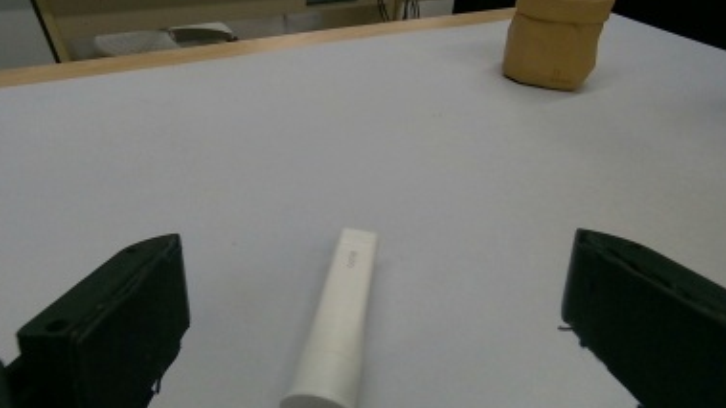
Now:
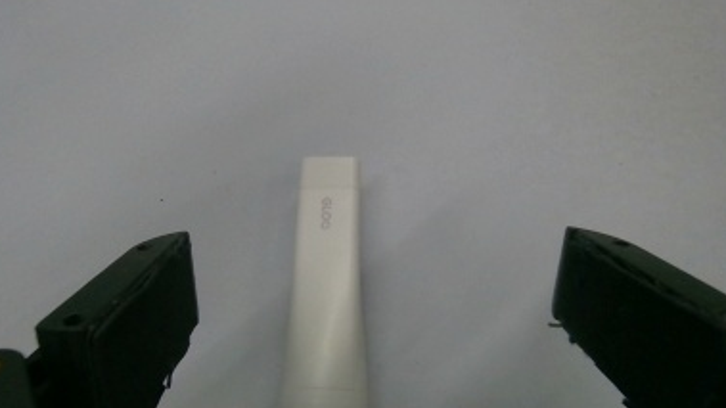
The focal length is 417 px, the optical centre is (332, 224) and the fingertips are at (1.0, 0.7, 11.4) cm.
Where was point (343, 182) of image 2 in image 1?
[367, 244]
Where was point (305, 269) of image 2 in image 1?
[332, 287]
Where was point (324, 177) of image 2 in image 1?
[355, 240]
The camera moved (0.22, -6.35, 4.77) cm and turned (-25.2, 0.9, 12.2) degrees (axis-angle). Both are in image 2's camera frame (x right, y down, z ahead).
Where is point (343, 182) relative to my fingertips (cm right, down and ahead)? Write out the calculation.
Same point in image 1: (367, 244)
Lens distortion: small
Without the rotation = (367, 244) rotated by (25.2, -0.9, -12.2) degrees = (346, 45)
Disparity in y = 45 - 182 = -137 px
Pixels from centre = 45 - 224 = -179 px
Depth = (focal length · move down - pixels from centre · move ahead) / disparity = (417 · (-6.35) - (-179) · 4.77) / (-137) = (-2647.95 - (-853.83)) / (-137) = -1794.12 / (-137) = 13.1 cm
Right of the camera = (x - centre x) · depth / focal length = (343 - 332) · 13.1 / 417 = 0.3 cm
Down from the camera = (y - centre y) · depth / focal length = (182 - 224) · 13.1 / 417 = -1.3 cm
From the fingertips = (right, down, depth) - fingertips = (0.3, -1.3, 13.1) - (1.0, 0.7, 11.4) = (-0.7, -2.0, 1.7) cm
Would closing now pinch that exact spot? no
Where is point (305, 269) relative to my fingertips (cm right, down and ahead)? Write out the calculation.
Same point in image 1: (332, 287)
Lens distortion: small
Without the rotation = (332, 287) rotated by (25.2, -0.9, -12.2) degrees = (319, 100)
Disparity in y = 100 - 269 = -169 px
Pixels from centre = 100 - 224 = -124 px
Depth = (focal length · move down - pixels from centre · move ahead) / disparity = (417 · (-6.35) - (-124) · 4.77) / (-169) = (-2647.95 - (-591.48)) / (-169) = -2056.47 / (-169) = 12.2 cm
Right of the camera = (x - centre x) · depth / focal length = (305 - 332) · 12.2 / 417 = -0.8 cm
Down from the camera = (y - centre y) · depth / focal length = (269 - 224) · 12.2 / 417 = 1.3 cm
From the fingertips = (right, down, depth) - fingertips = (-0.8, 1.3, 12.2) - (1.0, 0.7, 11.4) = (-1.8, 0.6, 0.8) cm
Would closing now pinch that exact spot? maybe
